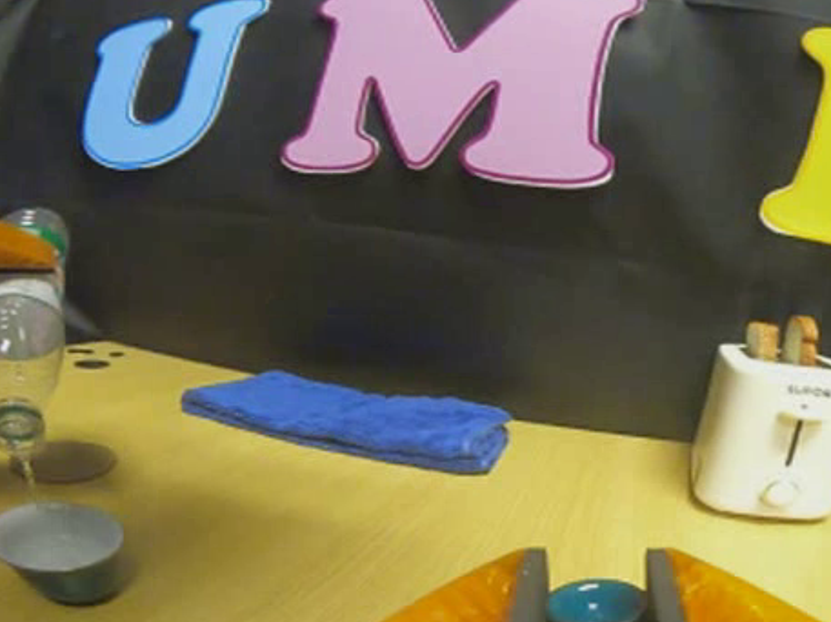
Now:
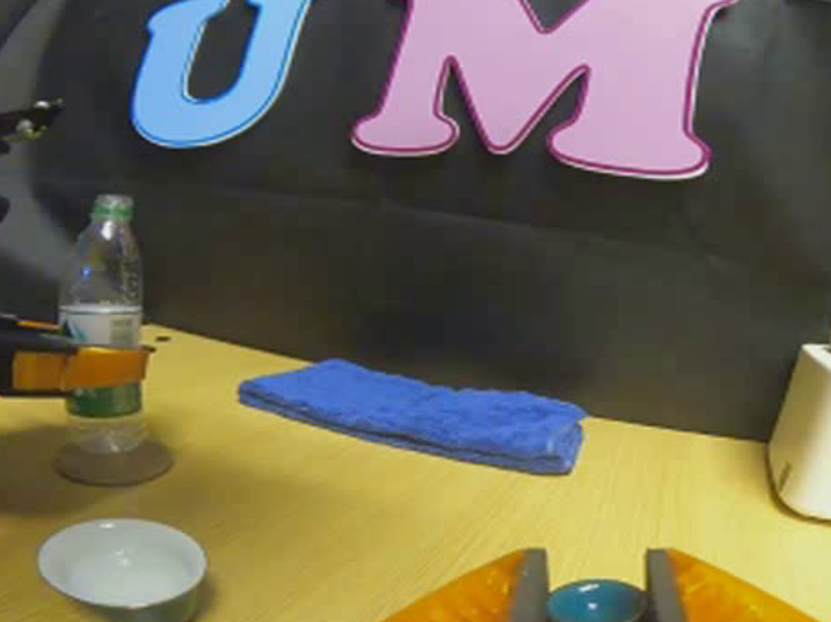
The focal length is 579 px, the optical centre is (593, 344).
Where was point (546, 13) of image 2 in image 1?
[459, 32]
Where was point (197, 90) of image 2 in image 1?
[141, 112]
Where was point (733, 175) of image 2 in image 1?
[639, 180]
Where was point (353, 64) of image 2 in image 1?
[283, 86]
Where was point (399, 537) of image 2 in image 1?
[315, 531]
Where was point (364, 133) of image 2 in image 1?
[293, 152]
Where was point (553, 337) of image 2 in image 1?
[475, 344]
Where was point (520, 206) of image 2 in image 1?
[437, 218]
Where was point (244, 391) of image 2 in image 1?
[186, 401]
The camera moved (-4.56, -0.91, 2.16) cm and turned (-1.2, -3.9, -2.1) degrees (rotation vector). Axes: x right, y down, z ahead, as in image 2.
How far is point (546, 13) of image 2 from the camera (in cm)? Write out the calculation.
In image 1: (459, 32)
Lens distortion: too large to triangulate
Estimated depth ≈ 55.1 cm
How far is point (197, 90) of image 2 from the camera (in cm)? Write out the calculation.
In image 1: (141, 112)
Lens distortion: too large to triangulate
Estimated depth ≈ 58.9 cm
